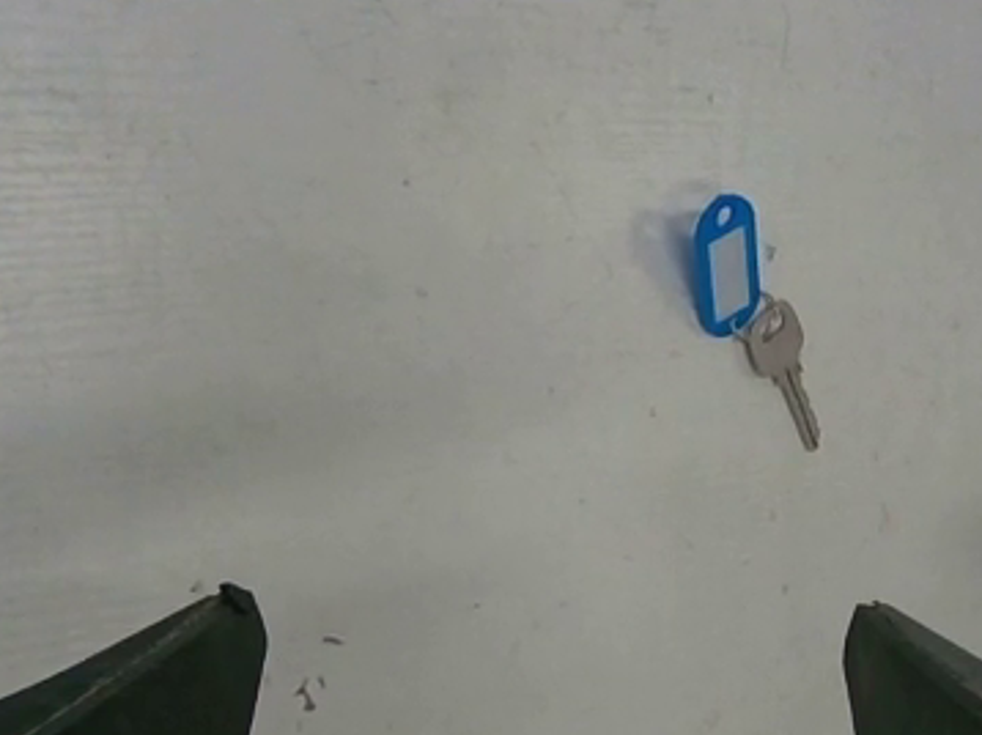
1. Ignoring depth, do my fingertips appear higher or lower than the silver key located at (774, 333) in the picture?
Lower
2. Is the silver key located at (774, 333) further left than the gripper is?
No
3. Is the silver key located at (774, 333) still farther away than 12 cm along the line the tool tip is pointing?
Yes
